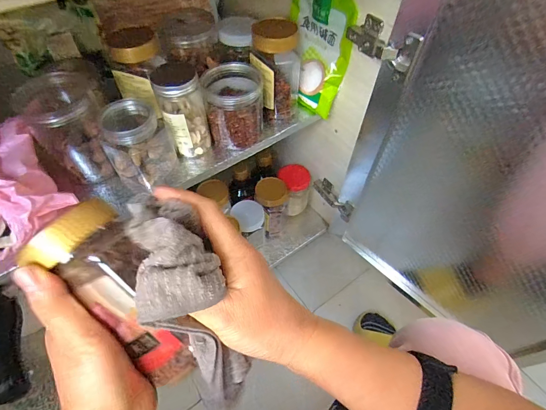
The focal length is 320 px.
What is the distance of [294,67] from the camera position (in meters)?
0.481

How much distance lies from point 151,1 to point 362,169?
0.477 meters

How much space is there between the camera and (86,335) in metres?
0.197

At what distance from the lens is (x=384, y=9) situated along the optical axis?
1.266 feet

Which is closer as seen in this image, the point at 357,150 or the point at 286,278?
the point at 357,150

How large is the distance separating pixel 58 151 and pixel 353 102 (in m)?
0.427

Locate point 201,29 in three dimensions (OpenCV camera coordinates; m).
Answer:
(-0.107, -0.262, 0.473)

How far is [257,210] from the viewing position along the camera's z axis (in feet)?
2.138

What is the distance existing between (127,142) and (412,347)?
0.397 metres

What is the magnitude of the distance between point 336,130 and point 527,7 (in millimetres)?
318

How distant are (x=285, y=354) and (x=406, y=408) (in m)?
0.089

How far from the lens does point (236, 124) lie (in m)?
0.459

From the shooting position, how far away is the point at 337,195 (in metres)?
0.665

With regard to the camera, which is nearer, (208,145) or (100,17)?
(208,145)

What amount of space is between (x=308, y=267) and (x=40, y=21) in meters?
0.722

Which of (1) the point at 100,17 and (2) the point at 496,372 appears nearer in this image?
(2) the point at 496,372

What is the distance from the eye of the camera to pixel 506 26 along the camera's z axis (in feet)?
1.680

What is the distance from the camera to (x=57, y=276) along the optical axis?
19.6 centimetres

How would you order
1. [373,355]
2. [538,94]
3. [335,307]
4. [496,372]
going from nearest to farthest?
[373,355] → [496,372] → [538,94] → [335,307]

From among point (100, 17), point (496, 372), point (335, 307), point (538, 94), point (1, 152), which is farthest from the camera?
point (335, 307)

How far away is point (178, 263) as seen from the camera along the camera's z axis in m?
0.186

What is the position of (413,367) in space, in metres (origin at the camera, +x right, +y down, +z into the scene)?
(0.100, 0.116, 0.226)

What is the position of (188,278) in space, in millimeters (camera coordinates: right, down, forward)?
(-48, 41, 179)
